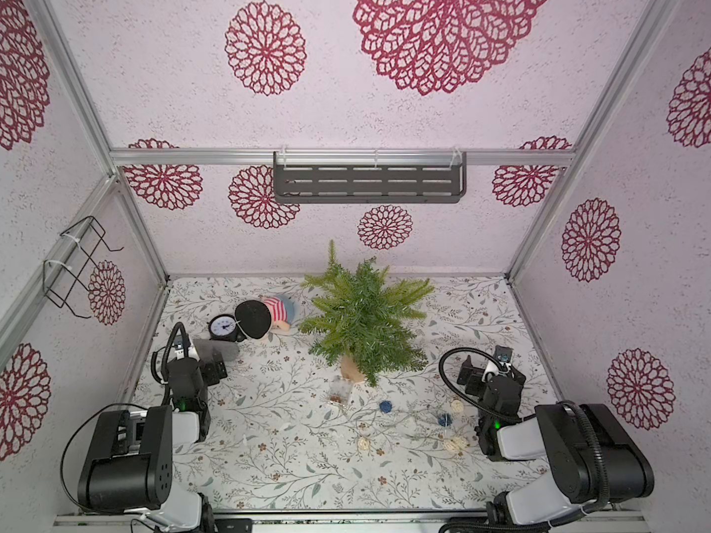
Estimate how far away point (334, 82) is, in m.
0.832
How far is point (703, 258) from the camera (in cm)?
66.0
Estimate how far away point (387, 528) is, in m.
0.781
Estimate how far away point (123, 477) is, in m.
0.451
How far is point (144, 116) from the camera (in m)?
0.886
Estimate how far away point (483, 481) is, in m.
0.833
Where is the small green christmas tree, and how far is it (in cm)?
(365, 318), 75.8 cm
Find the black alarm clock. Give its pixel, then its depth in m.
(221, 326), 1.077 m
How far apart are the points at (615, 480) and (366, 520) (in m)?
0.488
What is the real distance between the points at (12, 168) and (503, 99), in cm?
102.8
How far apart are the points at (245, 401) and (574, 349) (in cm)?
88.6
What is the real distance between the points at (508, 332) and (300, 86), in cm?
86.9
